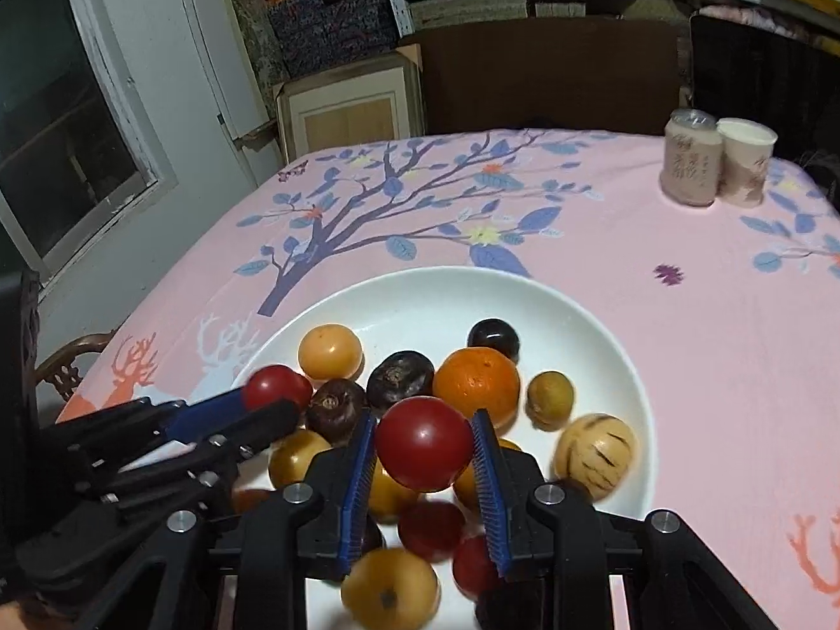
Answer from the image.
[request] With only the camera's flash as light, would the dark wrinkled fruit at (402, 374) receive less flash light than the tomato at (423, 440)?
1: yes 2: no
[reply] 1
[request] Compared with the dark wrinkled fruit at (402, 374), does the tomato at (423, 440) need the focus ring turned more toward minimum focus?
1: no 2: yes
[reply] 2
